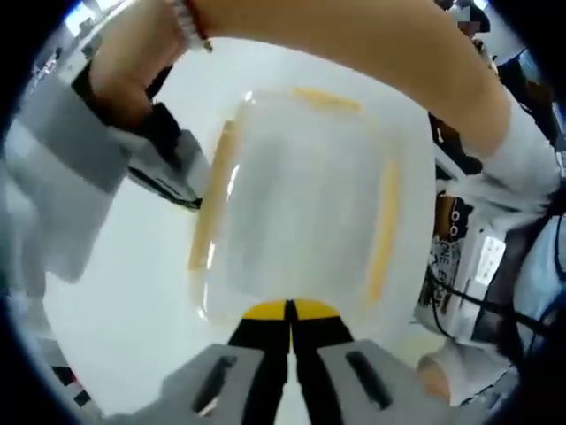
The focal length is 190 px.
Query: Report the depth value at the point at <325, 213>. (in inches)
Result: 7.6 in.
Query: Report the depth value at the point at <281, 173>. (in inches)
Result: 7.6 in.
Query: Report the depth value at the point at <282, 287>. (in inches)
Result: 7.4 in.
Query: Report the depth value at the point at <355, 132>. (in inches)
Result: 7.9 in.
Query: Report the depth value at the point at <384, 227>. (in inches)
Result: 7.8 in.
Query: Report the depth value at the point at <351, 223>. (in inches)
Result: 7.7 in.
